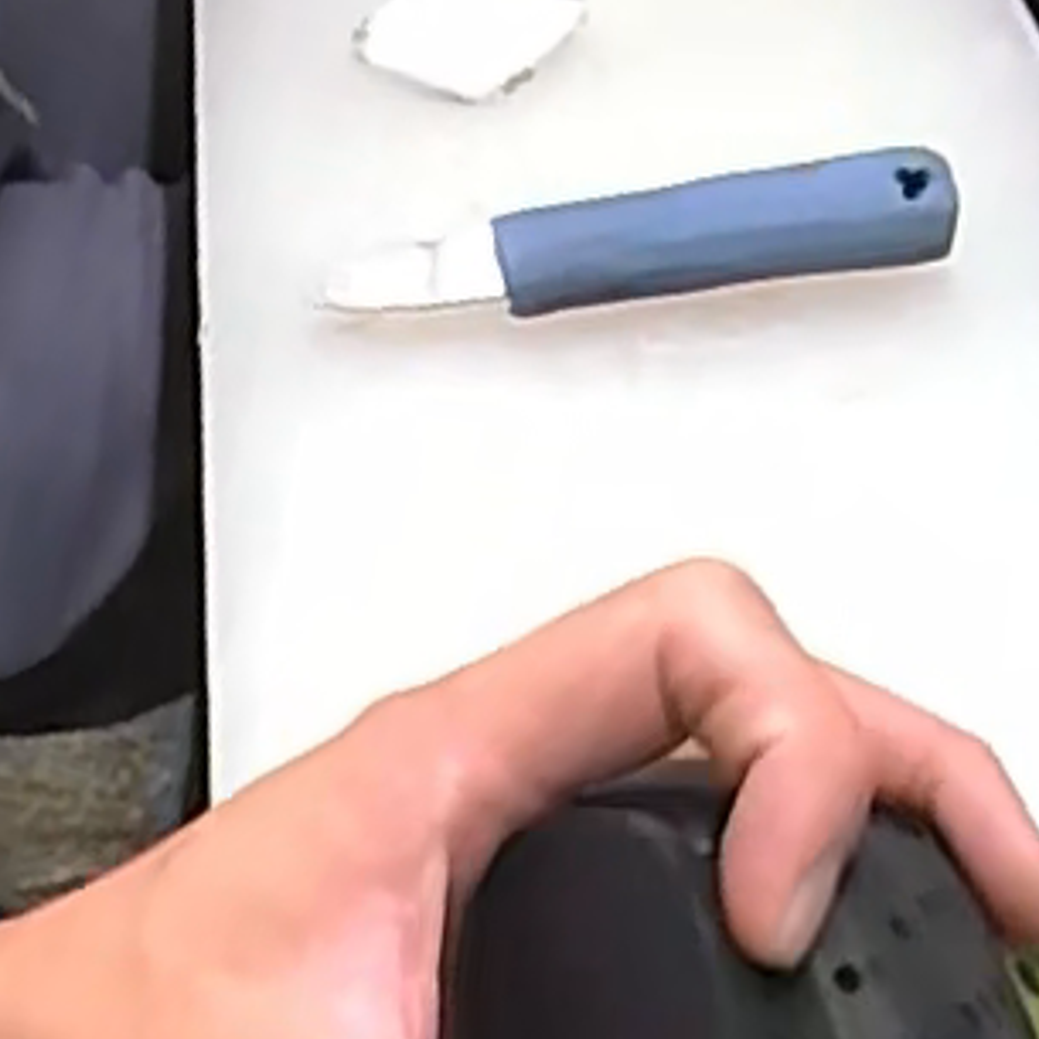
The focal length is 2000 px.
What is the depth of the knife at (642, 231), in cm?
50.1
